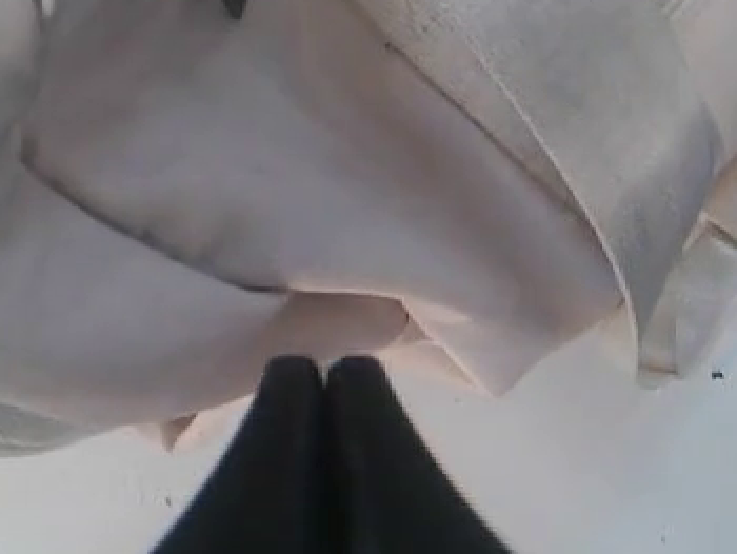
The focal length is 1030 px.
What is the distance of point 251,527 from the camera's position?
0.273 ft

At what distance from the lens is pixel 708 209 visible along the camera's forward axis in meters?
0.31

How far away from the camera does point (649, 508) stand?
0.31 m

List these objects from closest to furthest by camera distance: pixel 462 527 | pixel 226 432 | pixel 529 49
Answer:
pixel 462 527 < pixel 529 49 < pixel 226 432

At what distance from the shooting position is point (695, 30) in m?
0.24

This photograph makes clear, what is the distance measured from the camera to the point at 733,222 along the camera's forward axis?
31.0cm

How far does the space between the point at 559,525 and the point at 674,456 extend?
0.128 feet

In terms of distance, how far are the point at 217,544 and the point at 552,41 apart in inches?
5.68

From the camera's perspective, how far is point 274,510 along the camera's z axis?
0.09 m

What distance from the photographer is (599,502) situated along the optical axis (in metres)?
0.30

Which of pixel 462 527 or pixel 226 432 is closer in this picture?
pixel 462 527

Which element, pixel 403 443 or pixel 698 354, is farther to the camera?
pixel 698 354

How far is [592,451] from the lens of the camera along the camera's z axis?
305mm

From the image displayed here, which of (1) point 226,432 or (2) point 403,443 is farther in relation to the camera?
(1) point 226,432

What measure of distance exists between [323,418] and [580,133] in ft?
0.40

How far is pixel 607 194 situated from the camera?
0.702 feet

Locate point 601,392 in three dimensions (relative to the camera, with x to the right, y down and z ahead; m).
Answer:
(0.066, 0.032, 0.307)

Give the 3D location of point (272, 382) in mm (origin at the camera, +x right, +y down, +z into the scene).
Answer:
(-10, 11, 110)

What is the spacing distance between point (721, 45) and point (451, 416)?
12.3 cm

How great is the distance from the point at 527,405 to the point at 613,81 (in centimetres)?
12.0

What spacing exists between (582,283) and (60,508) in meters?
0.15

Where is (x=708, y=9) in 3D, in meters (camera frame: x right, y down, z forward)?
(0.079, -0.063, 0.243)

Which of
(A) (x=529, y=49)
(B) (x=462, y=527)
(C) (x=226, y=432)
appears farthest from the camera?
(C) (x=226, y=432)
